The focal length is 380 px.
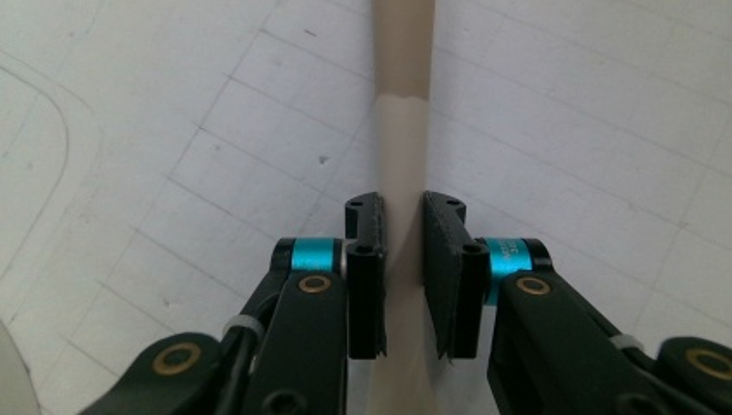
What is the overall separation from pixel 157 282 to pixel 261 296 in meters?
0.06

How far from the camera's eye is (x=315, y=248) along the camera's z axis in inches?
3.09

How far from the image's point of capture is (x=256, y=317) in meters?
0.07

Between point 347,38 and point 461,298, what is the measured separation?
0.306 ft

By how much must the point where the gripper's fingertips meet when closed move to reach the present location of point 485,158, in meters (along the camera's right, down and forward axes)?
(0.027, -0.022, 0.000)

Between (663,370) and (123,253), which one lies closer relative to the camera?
(663,370)

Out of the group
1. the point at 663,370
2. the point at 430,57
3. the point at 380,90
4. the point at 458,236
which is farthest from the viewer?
the point at 430,57

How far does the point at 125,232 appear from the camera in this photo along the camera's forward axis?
12.0 centimetres

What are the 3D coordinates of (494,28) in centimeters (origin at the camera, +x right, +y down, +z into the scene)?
(4.1, -5.7, 12.0)

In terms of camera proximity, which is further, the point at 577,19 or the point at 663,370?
the point at 577,19

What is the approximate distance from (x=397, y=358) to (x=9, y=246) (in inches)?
5.23

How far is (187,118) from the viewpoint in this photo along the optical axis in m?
0.12

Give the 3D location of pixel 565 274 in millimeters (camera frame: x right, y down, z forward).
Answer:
(56, 19, 106)

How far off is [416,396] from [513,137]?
78 mm

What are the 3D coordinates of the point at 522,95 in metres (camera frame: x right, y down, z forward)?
(0.048, -0.034, 0.115)

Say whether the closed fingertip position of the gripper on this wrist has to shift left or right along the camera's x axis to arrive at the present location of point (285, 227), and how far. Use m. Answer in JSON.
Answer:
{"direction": "left", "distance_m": 0.034}

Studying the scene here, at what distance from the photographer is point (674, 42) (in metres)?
0.11

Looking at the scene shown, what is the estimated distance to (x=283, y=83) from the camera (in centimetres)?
12.4

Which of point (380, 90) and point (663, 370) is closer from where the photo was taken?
point (663, 370)

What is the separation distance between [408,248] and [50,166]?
12.5 cm

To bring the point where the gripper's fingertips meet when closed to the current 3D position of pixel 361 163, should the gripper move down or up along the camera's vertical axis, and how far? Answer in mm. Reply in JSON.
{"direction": "up", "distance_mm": 21}

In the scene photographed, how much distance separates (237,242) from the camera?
116 millimetres

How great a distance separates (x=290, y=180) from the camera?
0.12 metres

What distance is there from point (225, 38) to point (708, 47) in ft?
0.50

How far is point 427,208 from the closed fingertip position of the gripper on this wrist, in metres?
0.03

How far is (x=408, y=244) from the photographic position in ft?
0.30

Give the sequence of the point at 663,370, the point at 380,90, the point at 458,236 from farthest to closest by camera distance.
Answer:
the point at 380,90 → the point at 458,236 → the point at 663,370
